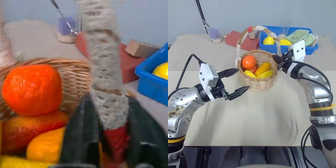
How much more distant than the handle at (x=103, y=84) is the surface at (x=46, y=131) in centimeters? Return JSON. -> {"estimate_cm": 13.3}
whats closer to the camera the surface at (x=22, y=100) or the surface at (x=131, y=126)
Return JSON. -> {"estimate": "surface at (x=131, y=126)"}
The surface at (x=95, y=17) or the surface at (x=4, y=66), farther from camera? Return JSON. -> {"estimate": "surface at (x=4, y=66)"}
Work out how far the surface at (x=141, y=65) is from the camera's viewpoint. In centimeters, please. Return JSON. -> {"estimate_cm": 32.6}
